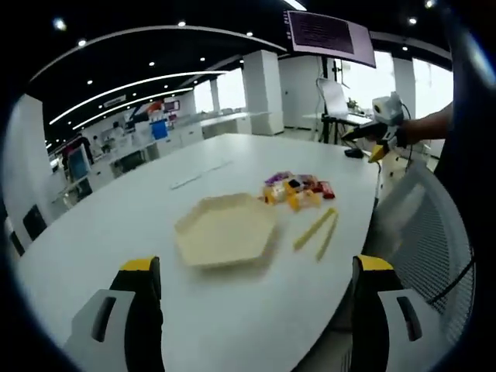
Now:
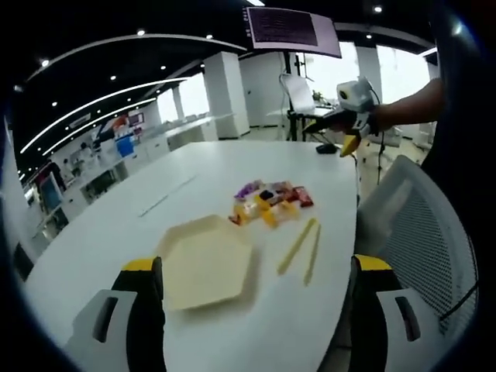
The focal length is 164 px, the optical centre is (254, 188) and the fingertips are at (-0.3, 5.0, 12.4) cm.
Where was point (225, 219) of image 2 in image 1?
[255, 198]
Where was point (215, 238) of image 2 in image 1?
[242, 213]
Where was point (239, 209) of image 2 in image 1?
[268, 192]
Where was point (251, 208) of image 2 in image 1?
[279, 191]
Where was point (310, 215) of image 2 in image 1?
[330, 205]
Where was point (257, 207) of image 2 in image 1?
[285, 192]
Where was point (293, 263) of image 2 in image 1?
[309, 242]
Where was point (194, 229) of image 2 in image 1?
[224, 204]
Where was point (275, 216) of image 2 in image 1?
[299, 201]
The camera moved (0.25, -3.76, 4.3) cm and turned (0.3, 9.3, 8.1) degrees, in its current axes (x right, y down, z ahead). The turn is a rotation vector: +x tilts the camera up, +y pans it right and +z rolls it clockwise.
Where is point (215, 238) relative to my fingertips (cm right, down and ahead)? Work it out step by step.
Match in image 1: (242, 213)
Lens distortion: too large to triangulate
Depth: about 32.5 cm
Right of the camera: about -8.1 cm
Down from the camera: about 10.5 cm
From the fingertips = (right, down, depth) - fingertips = (-8.1, 10.5, 32.5) - (-0.3, 5.0, 12.4) = (-7.8, 5.5, 20.1) cm
If I closed now, would that point be between the fingertips? no
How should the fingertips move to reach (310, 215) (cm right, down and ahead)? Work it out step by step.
Match in image 1: (330, 205)
Lens distortion: small
Corrected for the turn = (330, 205) rotated by (-0.3, -9.3, -8.1) degrees = (301, 196)
Disparity in y = 196 - 215 = -19 px
Pixels from centre = 196 - 188 = 8 px
Depth = (focal length * move down - pixels from centre * move ahead) / disparity = (164 * (-3.76) - 8 * 4.3) / (-19) = (-616.64 - 34.4) / (-19) = -651.04 / (-19) = 34.3 cm
Right of the camera: about 12.2 cm
Down from the camera: about 5.9 cm
From the fingertips = (right, down, depth) - fingertips = (12.2, 5.9, 34.3) - (-0.3, 5.0, 12.4) = (12.5, 0.9, 21.9) cm
If I closed now, would that point be between the fingertips? no
